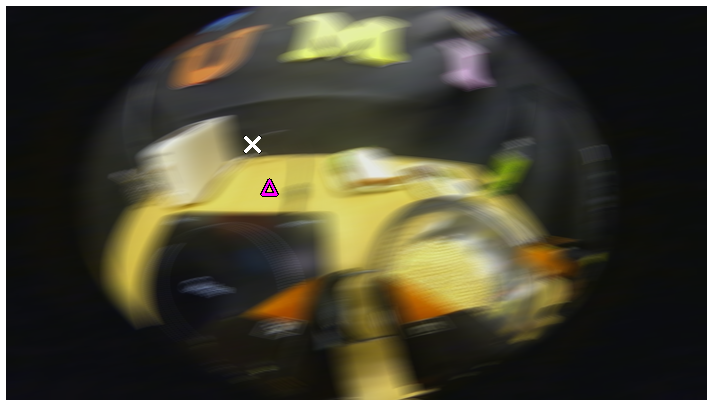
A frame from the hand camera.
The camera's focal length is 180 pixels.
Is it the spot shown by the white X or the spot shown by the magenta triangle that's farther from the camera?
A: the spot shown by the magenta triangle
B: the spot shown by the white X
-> B: the spot shown by the white X
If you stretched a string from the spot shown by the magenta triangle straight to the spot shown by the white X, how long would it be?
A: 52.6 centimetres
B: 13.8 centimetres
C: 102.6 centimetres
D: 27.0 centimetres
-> D: 27.0 centimetres
